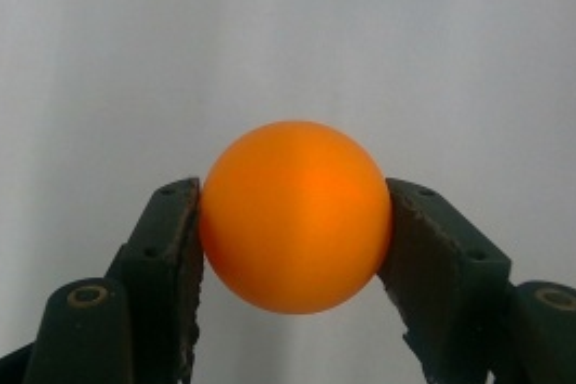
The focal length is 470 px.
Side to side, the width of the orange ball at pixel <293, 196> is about 3.4 cm.
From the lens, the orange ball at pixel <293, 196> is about 7.6 cm away.
